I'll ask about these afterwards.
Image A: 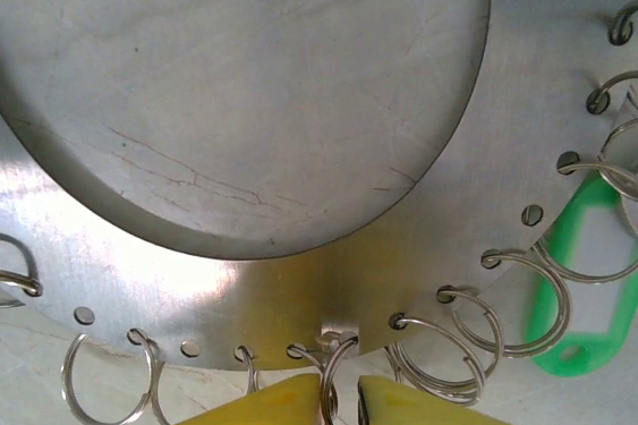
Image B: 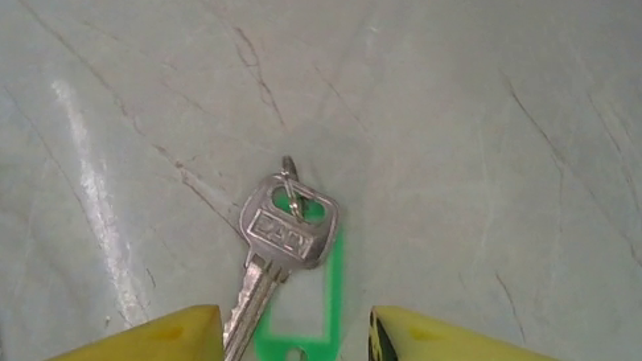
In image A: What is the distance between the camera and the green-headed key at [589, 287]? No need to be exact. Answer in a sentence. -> The range from the camera to the green-headed key at [589, 287] is 10 centimetres.
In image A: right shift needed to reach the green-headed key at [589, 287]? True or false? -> true
